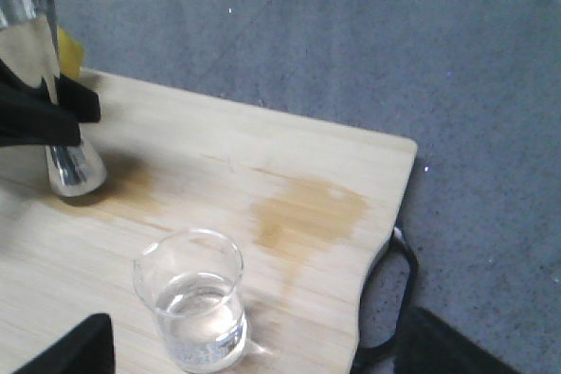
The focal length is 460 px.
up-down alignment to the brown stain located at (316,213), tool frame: down 35 millimeters
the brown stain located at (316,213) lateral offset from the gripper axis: right 39 millimeters
